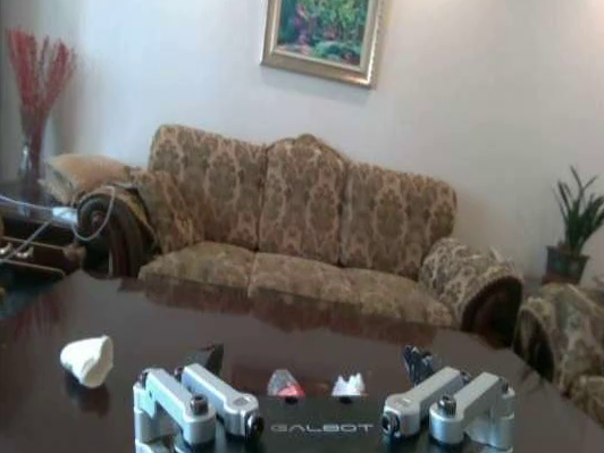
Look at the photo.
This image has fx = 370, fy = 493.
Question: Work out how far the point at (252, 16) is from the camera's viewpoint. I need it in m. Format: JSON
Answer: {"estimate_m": 2.598}

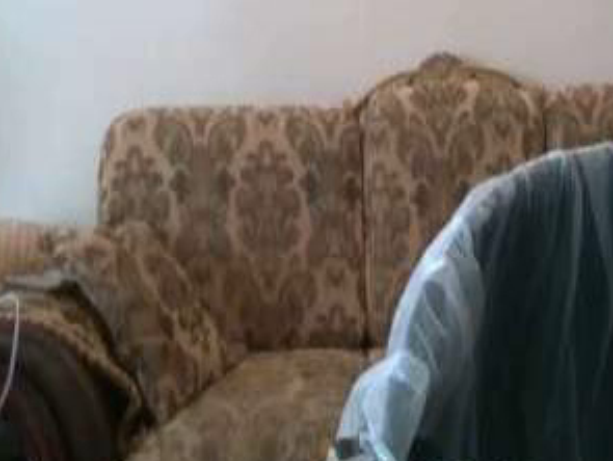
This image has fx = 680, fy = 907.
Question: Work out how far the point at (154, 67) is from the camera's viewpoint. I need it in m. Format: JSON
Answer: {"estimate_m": 2.211}

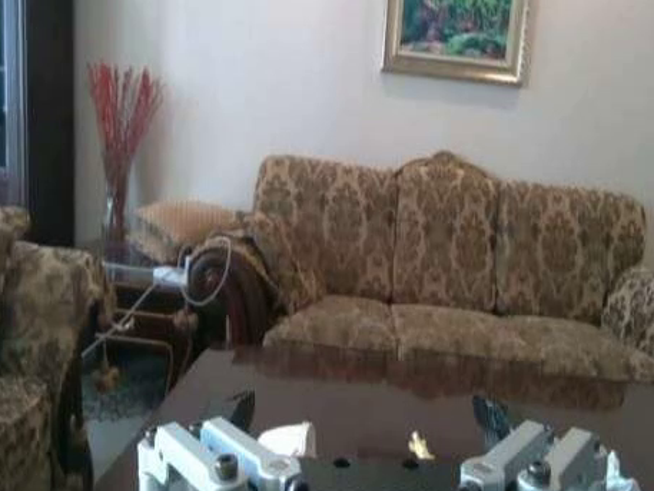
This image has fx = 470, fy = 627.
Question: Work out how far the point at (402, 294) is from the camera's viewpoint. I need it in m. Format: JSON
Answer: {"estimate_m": 2.396}

